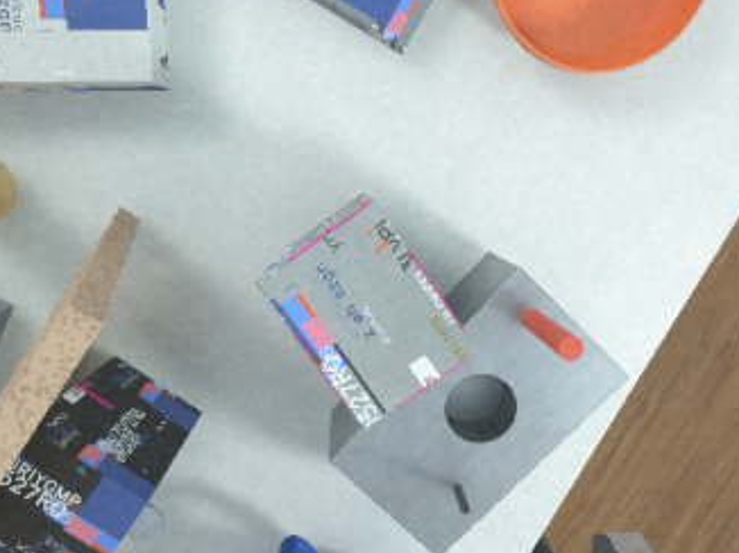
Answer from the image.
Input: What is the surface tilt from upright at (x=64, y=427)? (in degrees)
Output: 0
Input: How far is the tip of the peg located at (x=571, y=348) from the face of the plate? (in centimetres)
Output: 5.5
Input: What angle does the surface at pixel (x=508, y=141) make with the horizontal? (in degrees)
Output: 0
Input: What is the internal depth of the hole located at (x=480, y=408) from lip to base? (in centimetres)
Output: 3.0
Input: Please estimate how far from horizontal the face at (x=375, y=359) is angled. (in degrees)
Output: 0
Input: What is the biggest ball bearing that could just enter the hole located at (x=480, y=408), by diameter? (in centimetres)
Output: 3.0
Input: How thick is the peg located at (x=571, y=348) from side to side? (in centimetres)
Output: 0.9
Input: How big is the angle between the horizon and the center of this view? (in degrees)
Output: 83
